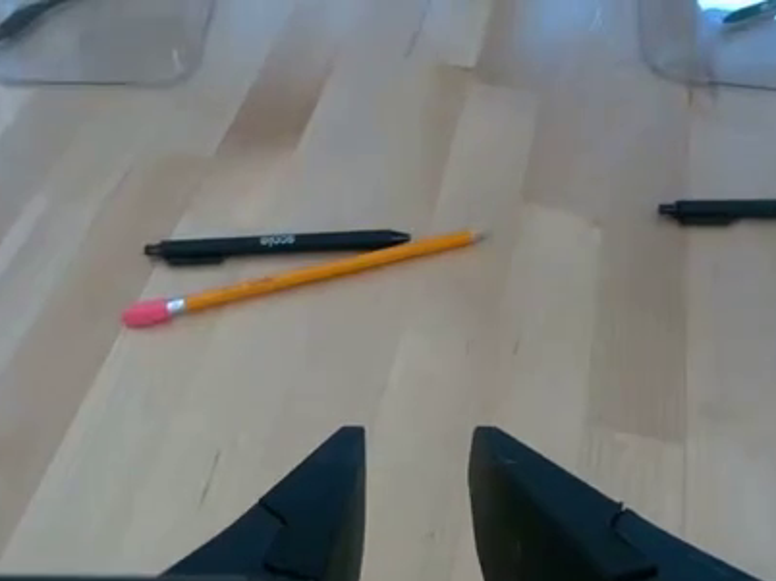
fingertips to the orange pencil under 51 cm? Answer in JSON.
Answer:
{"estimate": true}
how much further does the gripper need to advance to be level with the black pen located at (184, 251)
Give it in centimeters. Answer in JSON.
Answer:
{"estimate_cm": 24.2}
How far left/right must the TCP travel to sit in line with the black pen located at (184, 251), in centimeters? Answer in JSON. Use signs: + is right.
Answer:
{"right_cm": -10.8}
